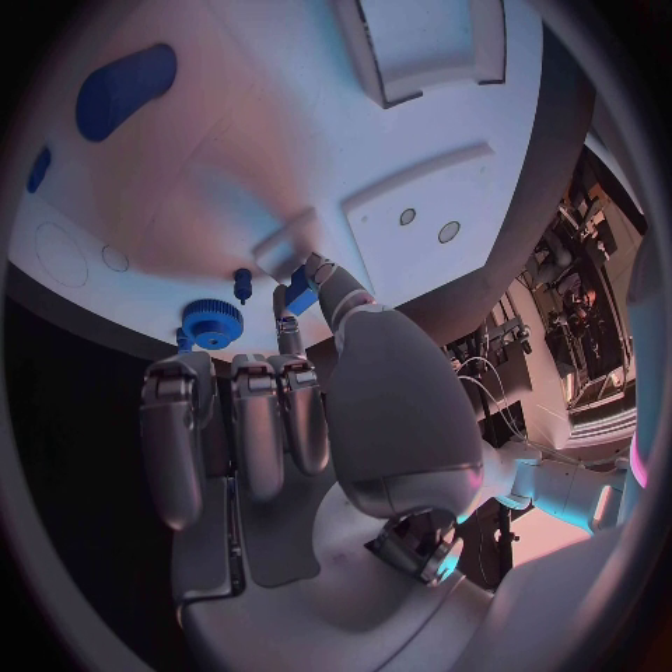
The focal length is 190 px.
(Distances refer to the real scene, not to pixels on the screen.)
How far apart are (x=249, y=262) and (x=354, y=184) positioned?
8.6cm

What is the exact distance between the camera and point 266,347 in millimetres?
255

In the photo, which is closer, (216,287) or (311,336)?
(216,287)

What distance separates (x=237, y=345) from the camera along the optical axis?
0.748ft

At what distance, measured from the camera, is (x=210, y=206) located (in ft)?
0.279

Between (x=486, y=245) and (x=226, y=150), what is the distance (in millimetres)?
249

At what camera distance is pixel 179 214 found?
3.12 inches

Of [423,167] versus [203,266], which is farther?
[203,266]

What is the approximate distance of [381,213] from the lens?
0.367 feet

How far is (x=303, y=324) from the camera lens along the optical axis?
0.226m

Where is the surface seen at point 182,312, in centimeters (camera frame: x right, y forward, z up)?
(-14.3, 14.7, 1.7)

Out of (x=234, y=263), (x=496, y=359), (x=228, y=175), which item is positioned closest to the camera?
(x=228, y=175)

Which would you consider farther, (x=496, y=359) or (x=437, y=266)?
(x=496, y=359)

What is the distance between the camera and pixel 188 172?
0.214 feet

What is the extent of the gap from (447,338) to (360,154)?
488 mm

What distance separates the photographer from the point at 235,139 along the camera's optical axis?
0.063m

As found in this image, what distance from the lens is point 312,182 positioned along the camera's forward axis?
95mm

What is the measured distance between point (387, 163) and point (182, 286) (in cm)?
16.5

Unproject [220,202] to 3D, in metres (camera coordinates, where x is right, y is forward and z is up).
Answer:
(-0.063, 0.086, 0.061)

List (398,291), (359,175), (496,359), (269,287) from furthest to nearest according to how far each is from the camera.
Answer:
(496,359) → (398,291) → (269,287) → (359,175)

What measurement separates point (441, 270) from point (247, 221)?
0.643 feet

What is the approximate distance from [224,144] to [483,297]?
43.2 centimetres

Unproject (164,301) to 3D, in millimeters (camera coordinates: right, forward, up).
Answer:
(-148, 128, 24)
